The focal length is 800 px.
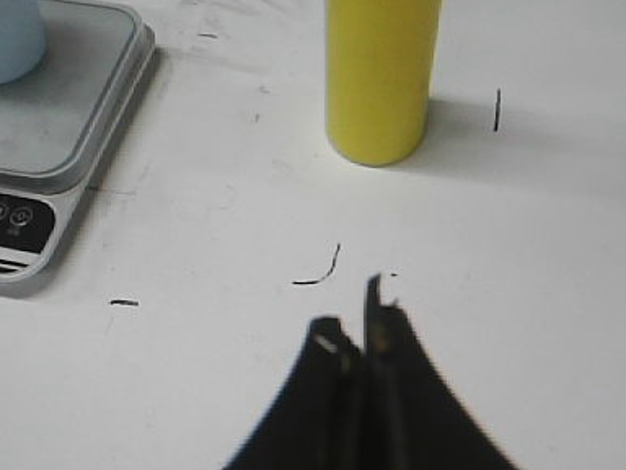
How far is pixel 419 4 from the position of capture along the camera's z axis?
39.1 cm

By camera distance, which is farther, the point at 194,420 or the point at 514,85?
the point at 514,85

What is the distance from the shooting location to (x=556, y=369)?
0.421 meters

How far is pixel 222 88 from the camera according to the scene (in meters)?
0.534

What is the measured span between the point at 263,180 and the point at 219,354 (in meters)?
0.115

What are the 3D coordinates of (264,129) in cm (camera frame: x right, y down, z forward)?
(-3.1, -6.8, 51.4)

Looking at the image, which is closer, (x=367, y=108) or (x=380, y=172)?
(x=367, y=108)

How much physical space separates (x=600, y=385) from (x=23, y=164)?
0.332 meters

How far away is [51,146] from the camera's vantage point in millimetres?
462

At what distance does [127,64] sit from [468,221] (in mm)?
233

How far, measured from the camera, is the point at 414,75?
0.439m

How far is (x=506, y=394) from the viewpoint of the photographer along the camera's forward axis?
1.360 ft

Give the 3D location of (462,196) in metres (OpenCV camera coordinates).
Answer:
(0.090, -0.023, 0.482)

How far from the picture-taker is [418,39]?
41.5 cm

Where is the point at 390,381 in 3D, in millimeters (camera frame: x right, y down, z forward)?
(9, 16, 93)

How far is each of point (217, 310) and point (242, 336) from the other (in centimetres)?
2.1

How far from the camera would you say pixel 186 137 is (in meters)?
0.511

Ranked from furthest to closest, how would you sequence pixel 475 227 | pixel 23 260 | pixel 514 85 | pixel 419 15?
pixel 514 85, pixel 475 227, pixel 23 260, pixel 419 15

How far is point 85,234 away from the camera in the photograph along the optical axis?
471 mm

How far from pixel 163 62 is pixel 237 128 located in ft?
0.263

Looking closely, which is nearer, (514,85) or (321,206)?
(321,206)

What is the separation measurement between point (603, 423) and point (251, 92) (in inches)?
11.55

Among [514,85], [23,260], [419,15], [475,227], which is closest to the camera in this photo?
[419,15]
